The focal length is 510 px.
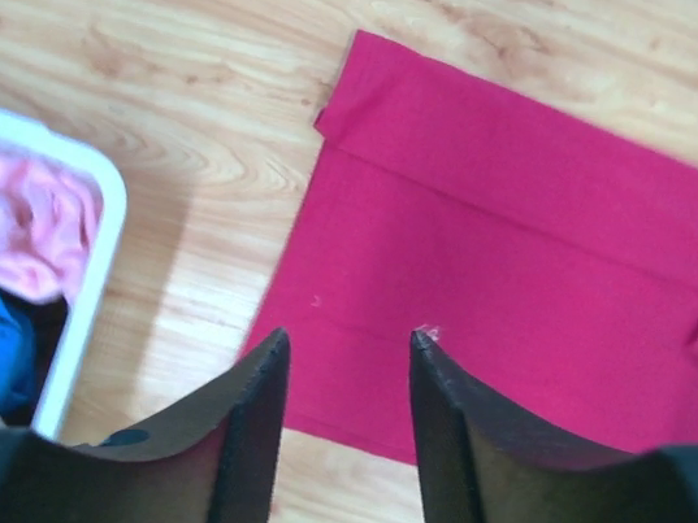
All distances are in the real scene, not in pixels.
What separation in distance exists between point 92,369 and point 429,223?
11.91 inches

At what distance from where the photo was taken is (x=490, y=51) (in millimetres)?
448

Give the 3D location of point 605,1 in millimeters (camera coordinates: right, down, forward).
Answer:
(231, -234, 458)

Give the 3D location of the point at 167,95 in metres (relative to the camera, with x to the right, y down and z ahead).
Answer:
(-0.151, -0.138, 0.423)

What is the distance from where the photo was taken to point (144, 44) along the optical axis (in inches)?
16.67

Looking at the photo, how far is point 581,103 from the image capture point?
1.483ft

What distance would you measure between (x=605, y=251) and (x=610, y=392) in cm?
12.5

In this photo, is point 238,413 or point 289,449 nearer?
point 238,413

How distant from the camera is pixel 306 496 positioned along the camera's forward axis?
417mm

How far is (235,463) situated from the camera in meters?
0.077

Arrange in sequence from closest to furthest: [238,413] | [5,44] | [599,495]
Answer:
[599,495] < [238,413] < [5,44]

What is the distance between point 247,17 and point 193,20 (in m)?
0.045

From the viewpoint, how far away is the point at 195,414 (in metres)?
0.085

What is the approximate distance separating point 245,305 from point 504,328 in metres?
0.223

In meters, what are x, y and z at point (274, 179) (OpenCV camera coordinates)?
(-0.062, -0.068, 0.427)

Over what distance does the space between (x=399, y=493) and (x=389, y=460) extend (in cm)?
3.1

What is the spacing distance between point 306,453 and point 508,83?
36.4 centimetres

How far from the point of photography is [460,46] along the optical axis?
44.6 cm

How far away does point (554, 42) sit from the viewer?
1.486ft

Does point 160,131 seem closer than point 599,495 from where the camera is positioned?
No

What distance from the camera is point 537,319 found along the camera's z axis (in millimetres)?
438

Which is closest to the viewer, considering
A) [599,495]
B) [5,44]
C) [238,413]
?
[599,495]
